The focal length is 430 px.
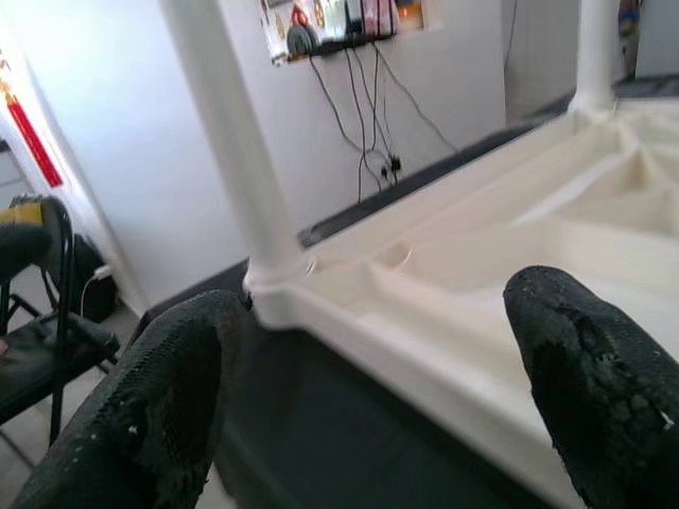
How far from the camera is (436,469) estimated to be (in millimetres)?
190

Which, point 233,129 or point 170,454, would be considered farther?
point 233,129

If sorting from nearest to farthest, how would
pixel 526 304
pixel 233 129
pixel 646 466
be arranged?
pixel 646 466 → pixel 526 304 → pixel 233 129

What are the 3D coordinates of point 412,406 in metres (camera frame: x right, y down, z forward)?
(0.038, 0.082, 0.223)

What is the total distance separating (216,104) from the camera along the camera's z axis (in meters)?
0.290

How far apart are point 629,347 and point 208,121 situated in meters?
0.277

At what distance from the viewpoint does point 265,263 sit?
31.6cm

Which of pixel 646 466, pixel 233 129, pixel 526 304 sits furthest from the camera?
pixel 233 129

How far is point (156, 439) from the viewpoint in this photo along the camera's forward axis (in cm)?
6.5

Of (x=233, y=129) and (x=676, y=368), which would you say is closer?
(x=676, y=368)

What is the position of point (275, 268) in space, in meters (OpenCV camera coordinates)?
(-0.047, 0.014, 0.315)

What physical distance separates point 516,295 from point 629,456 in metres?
0.038

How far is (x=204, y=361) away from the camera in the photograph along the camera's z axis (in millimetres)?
78

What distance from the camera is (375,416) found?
0.732 ft

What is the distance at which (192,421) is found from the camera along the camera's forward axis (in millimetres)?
73

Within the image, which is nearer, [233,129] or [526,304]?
[526,304]

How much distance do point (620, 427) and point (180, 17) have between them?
311mm

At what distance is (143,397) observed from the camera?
0.065 metres

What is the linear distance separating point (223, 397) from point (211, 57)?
0.876ft

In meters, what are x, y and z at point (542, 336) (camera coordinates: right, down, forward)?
(0.038, 0.016, 0.079)

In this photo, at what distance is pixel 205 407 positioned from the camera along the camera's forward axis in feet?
0.253

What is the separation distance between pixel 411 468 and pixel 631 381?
0.506 ft
